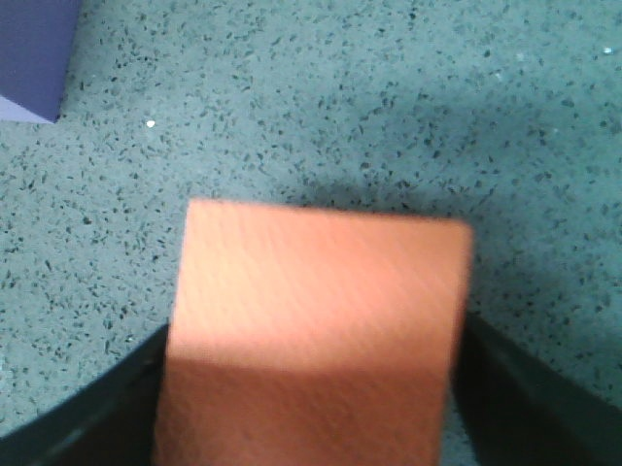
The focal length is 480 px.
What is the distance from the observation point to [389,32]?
16.9 cm

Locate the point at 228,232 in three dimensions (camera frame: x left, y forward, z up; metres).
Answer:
(0.017, 0.102, -0.002)

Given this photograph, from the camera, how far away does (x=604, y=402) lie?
0.247 ft

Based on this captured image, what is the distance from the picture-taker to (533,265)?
0.488 feet

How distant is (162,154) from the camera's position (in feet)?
0.574

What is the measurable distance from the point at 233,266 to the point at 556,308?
10.3 cm

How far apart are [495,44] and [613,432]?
132 mm

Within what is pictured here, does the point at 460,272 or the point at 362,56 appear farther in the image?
the point at 362,56

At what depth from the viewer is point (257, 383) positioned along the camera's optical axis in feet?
0.317

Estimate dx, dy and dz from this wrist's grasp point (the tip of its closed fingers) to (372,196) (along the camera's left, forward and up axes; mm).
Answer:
(-19, 44, 40)

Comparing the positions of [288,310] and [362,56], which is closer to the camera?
[288,310]

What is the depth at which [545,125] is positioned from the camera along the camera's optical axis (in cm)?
15.5

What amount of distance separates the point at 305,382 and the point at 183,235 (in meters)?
0.090

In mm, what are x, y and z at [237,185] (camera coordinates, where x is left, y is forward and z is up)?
(25, 169, 13)

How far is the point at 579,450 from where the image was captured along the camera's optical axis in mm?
63

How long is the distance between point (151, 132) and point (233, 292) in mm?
101

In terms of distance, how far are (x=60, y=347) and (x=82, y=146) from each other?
0.240 feet

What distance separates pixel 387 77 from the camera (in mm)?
166

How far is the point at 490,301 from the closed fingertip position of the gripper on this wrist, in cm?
6.3

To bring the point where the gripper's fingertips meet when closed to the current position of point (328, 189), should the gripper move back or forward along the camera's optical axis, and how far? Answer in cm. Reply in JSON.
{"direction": "forward", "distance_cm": 4.7}

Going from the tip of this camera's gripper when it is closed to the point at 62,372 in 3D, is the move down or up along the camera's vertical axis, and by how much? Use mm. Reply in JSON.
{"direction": "down", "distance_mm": 20}

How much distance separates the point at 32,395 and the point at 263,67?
142 millimetres

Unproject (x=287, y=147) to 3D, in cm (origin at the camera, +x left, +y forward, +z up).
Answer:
(0.7, 16.8, 2.6)

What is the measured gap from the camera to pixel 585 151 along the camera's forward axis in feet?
0.497

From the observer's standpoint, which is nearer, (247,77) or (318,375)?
(318,375)
